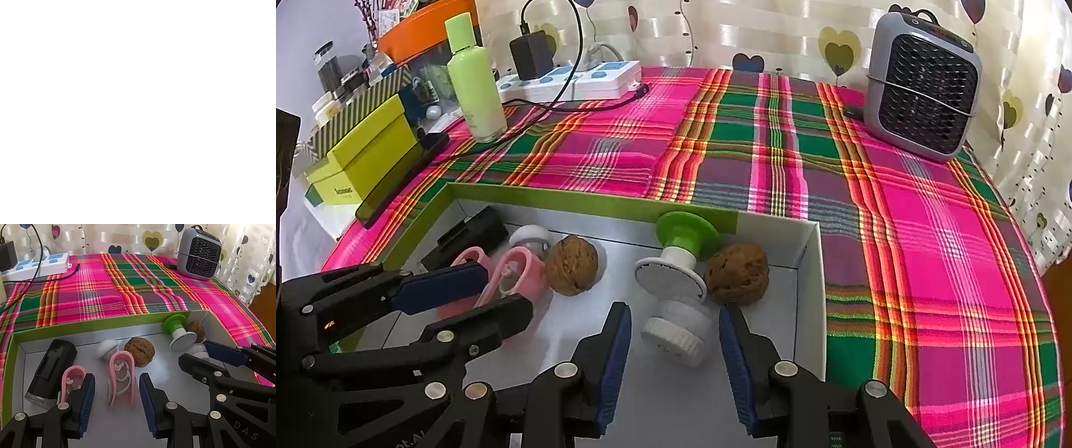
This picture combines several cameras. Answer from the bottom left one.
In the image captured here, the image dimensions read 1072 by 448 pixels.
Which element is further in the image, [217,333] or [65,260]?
[65,260]

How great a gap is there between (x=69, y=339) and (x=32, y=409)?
79 mm

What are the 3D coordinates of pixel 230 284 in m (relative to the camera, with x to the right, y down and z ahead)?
(0.554, -0.300, 0.717)

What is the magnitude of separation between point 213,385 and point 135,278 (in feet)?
0.823

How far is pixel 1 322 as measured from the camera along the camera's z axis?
0.489 feet

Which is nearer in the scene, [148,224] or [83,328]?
[83,328]

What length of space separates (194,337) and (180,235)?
1.439ft

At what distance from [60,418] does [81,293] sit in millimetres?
199

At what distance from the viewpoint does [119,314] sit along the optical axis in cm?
19.8

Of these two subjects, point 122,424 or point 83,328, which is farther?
point 83,328

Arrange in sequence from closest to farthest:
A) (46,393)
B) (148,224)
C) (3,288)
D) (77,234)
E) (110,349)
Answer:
1. (46,393)
2. (110,349)
3. (3,288)
4. (77,234)
5. (148,224)

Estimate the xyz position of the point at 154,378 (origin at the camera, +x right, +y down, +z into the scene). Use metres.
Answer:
(0.018, 0.043, 0.145)

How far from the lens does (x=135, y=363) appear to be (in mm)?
140

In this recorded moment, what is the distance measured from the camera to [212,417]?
66mm

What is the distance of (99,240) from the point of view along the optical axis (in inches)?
14.11

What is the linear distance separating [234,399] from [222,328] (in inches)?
4.73

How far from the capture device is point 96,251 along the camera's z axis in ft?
1.242

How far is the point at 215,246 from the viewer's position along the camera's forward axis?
0.282m

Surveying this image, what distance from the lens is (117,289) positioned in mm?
242

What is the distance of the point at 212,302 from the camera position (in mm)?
286

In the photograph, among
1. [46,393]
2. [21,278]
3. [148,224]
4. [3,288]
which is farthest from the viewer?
[148,224]

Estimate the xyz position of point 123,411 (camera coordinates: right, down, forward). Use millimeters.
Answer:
(-11, 66, 117)

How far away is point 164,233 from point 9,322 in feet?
1.626
